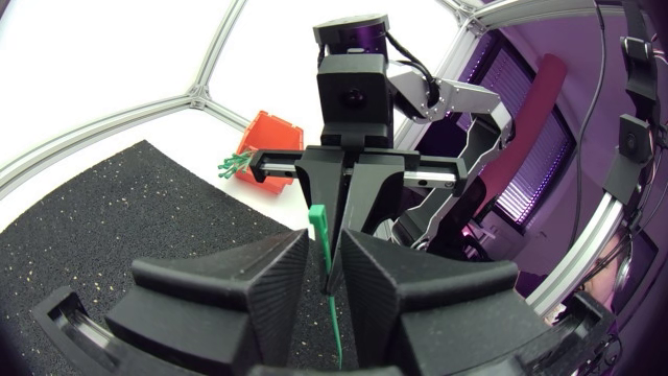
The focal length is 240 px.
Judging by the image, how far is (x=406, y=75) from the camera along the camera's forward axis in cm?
19.4

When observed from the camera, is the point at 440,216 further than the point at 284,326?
Yes

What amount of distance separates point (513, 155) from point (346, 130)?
2453 millimetres

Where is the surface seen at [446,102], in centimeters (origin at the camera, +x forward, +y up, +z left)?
(24.3, 7.9, -14.3)

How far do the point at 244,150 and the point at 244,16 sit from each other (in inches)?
19.91

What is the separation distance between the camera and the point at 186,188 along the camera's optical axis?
0.41m

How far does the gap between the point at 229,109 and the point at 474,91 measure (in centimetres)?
76.7

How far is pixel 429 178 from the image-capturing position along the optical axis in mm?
151

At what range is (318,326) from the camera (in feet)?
1.00

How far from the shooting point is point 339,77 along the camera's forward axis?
137mm

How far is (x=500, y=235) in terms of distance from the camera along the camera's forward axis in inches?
93.12

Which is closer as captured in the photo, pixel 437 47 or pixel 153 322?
pixel 153 322

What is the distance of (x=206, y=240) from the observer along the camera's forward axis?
337mm

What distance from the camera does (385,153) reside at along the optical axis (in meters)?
0.15

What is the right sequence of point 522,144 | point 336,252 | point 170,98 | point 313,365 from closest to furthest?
point 336,252 → point 313,365 → point 170,98 → point 522,144

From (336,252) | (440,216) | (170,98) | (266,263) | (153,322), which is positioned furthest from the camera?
(170,98)

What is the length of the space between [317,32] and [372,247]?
0.15 m

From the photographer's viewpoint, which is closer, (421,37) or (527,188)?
(421,37)

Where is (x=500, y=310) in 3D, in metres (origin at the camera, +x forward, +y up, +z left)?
(0.034, -0.031, -0.038)

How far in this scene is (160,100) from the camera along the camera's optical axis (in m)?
0.57

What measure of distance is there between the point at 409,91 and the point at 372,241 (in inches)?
6.63

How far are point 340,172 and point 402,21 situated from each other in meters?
0.73

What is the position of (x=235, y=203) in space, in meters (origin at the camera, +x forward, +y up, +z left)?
(0.453, -0.067, 0.180)
